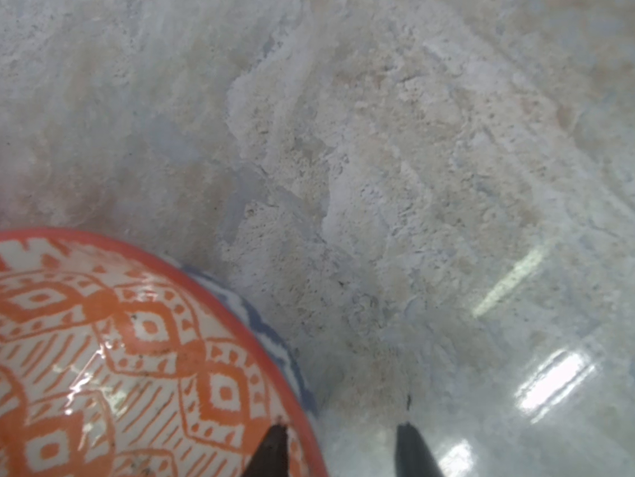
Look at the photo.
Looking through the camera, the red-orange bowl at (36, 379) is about 12.0 cm away.
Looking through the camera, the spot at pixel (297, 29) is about 12.0 cm away.
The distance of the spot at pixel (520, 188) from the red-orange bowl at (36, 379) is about 15.4 cm.
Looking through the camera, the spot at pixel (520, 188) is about 10.7 cm away.
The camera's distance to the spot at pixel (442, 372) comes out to 11.7 cm.
